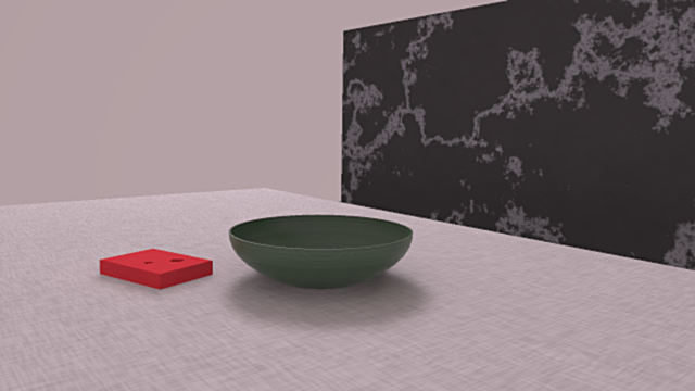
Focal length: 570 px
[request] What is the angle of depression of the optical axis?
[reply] 7°
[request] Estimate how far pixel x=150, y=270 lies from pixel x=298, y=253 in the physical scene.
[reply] 109 mm
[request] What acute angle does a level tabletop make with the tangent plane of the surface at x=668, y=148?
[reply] 90°
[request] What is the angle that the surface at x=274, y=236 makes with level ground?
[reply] 54°
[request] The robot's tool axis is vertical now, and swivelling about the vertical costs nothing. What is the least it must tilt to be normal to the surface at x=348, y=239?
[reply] 46°
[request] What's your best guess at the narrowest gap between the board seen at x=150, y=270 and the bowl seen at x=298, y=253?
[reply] 21 mm
